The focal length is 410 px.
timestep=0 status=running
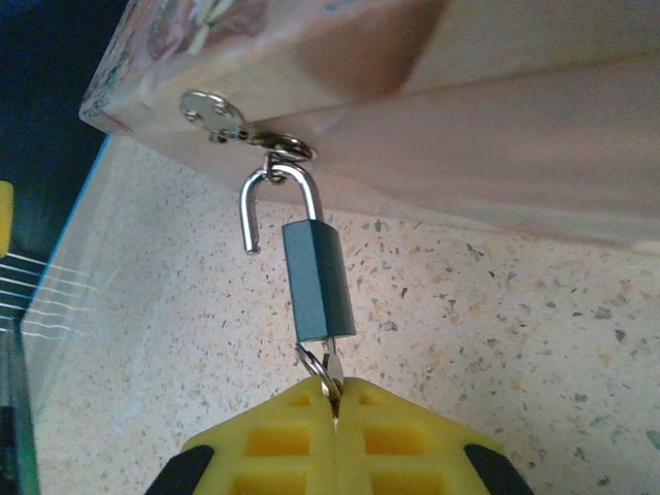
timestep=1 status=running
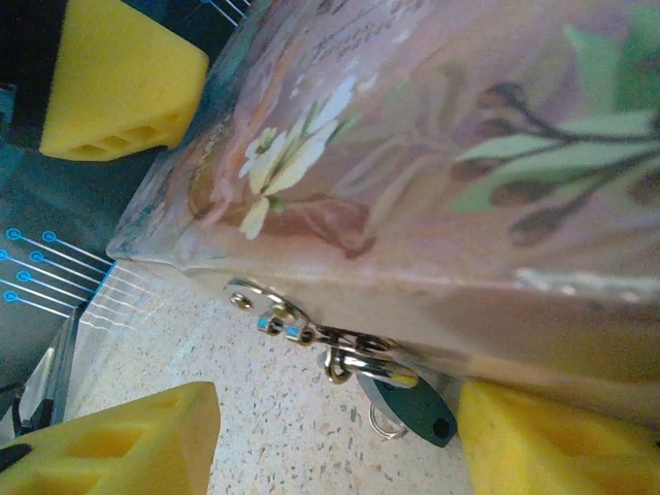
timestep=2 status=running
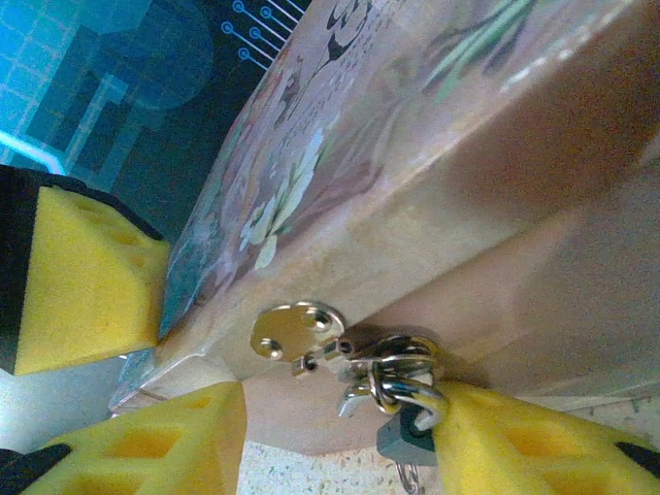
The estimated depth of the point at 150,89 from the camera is 0.617 m.
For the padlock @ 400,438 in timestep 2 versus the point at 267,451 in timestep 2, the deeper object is the point at 267,451 in timestep 2.
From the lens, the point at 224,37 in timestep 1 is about 0.636 m away.
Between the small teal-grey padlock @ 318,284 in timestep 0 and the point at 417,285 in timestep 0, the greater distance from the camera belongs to the point at 417,285 in timestep 0.
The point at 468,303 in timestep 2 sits 0.062 m from the camera.
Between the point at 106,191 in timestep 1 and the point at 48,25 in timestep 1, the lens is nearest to the point at 48,25 in timestep 1.
